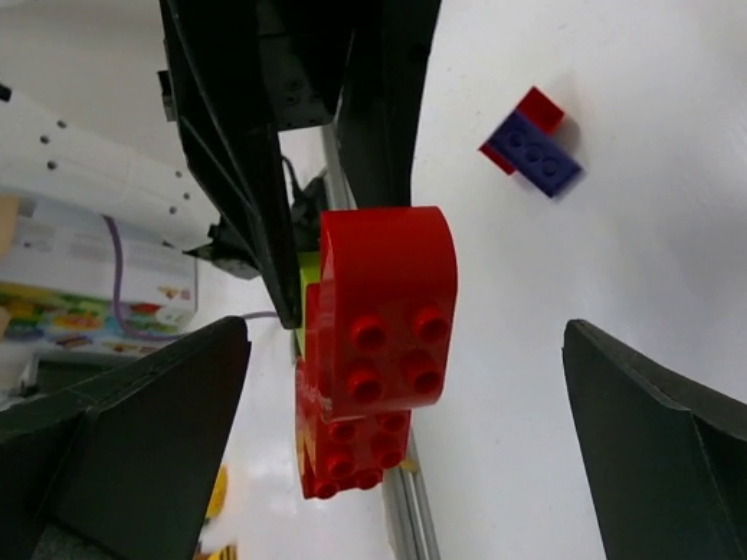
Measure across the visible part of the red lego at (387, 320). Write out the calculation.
Actual size: about 5.4 cm
Opposite edges: (387, 209), (387, 412)
Apparent size = 412 - 209 = 203 px
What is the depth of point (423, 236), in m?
0.141
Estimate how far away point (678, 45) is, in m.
0.367
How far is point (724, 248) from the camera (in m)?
0.316
